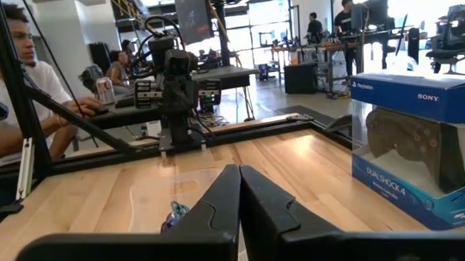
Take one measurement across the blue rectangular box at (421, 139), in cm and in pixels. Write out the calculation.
Real span ≈ 19.6 cm
Endpoints: (421, 75), (421, 222)
Apparent span = 222 - 75 = 147 px
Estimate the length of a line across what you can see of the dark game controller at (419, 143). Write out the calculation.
Real span ≈ 14.3 cm
Endpoints: (367, 117), (464, 167)
Apparent span = √((464 - 367)² + (167 - 117)²) = 109 px
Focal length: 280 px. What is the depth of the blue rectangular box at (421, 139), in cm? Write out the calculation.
Depth = focal length × real span / apparent span = 280 × 19.6 / 147 = 37.3 cm
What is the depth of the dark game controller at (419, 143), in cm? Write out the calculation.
Depth = focal length × real span / apparent span = 280 × 14.3 / 109 = 36.7 cm
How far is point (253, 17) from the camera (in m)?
5.099
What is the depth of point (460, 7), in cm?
320.4
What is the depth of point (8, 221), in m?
0.530
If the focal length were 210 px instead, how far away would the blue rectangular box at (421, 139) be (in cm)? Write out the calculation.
Depth = focal length × real span / apparent span = 210 × 19.6 / 147 = 28.0 cm
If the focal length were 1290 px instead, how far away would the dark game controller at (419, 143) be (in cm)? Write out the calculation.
Depth = focal length × real span / apparent span = 1290 × 14.3 / 109 = 169.2 cm
